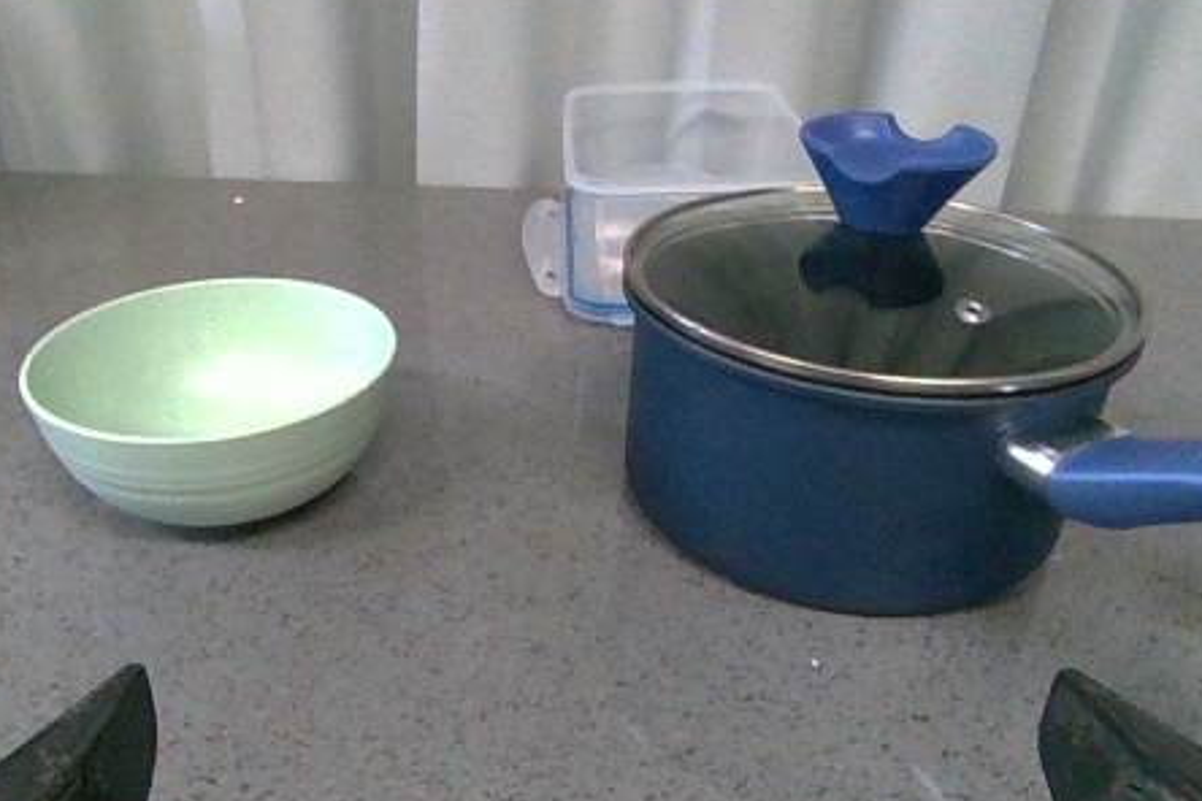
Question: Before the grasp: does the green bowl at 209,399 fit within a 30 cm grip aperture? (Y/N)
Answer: Y

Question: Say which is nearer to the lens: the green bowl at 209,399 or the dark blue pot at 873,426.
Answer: the dark blue pot

